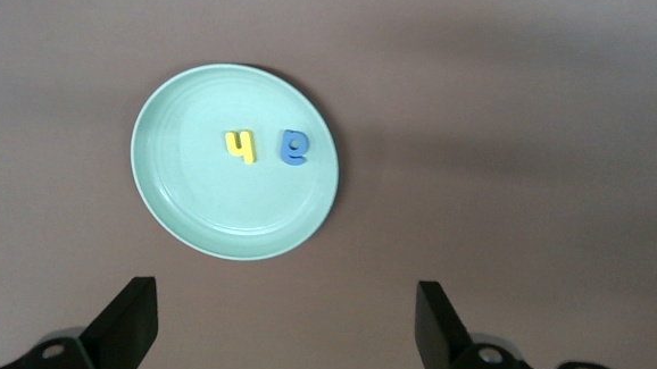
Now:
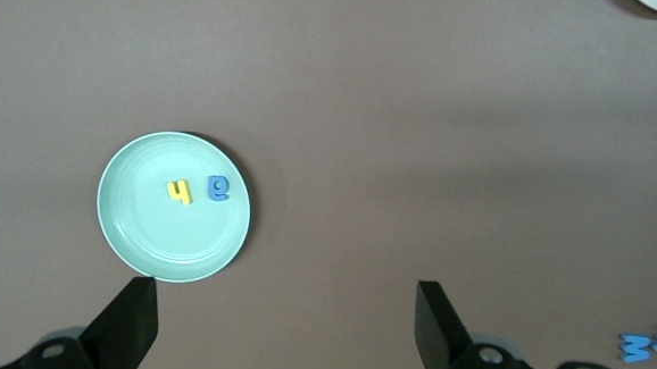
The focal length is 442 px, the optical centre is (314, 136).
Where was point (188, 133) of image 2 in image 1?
[261, 68]
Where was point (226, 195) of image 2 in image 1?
[304, 158]
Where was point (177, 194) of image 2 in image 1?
[238, 149]
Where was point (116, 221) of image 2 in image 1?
[153, 172]
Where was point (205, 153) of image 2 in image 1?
[281, 99]
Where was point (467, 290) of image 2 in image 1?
[595, 312]
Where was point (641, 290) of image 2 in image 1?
out of view
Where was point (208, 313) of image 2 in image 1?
[260, 293]
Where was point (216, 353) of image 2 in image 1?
[265, 337]
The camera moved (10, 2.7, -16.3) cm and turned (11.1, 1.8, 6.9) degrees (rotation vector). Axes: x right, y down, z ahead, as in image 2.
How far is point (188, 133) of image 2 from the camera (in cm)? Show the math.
Same point in image 1: (261, 68)
Lens distortion: small
With the camera's turn undone = (261, 68) rotated by (-11.1, -1.8, -6.9) degrees = (245, 162)
Disparity in x = 245 − 188 = 57 px
Pixels from centre = 245 − 314 = -69 px
Depth = (focal length × move right − pixels from centre × move ahead) / disparity = (442 × 10 − (-69) × (-16.3)) / 57 = (4420 − 1124.7) / 57 = 3295.3 / 57 = 57.8 cm
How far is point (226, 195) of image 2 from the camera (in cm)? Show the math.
Same point in image 1: (304, 158)
Lens distortion: small
With the camera's turn undone = (304, 158) rotated by (-11.1, -1.8, -6.9) degrees = (298, 248)
Disparity in x = 298 − 226 = 72 px
Pixels from centre = 298 − 314 = -16 px
Depth = (focal length × move right − pixels from centre × move ahead) / disparity = (442 × 10 − (-16) × (-16.3)) / 72 = (4420 − 260.8) / 72 = 4159.2 / 72 = 57.8 cm
